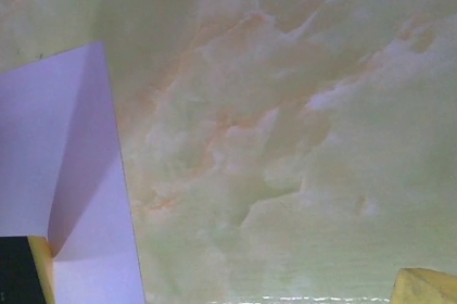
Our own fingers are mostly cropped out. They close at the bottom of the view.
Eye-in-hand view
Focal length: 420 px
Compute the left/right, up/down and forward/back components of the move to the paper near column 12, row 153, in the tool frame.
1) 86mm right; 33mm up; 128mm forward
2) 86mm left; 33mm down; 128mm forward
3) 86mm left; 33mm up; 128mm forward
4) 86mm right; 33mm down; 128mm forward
2
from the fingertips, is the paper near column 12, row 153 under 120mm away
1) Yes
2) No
2
